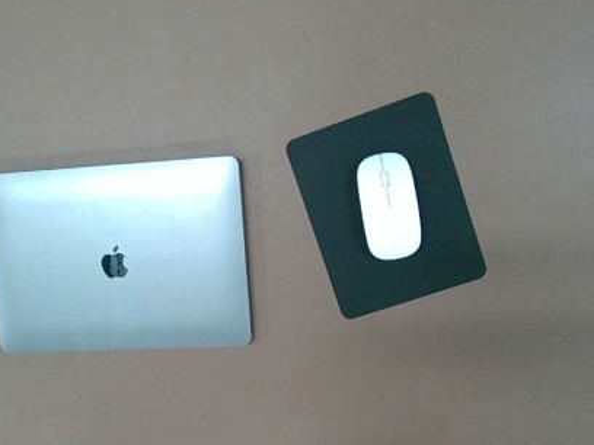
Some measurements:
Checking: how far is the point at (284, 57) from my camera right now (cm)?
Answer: 61.5 centimetres.
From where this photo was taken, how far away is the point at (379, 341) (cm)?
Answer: 63.2 centimetres.
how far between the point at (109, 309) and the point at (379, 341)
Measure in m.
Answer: 0.310 metres.
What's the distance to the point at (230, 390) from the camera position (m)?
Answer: 0.645 metres.
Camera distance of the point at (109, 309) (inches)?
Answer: 25.1 inches.
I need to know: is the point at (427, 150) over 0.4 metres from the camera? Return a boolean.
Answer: True
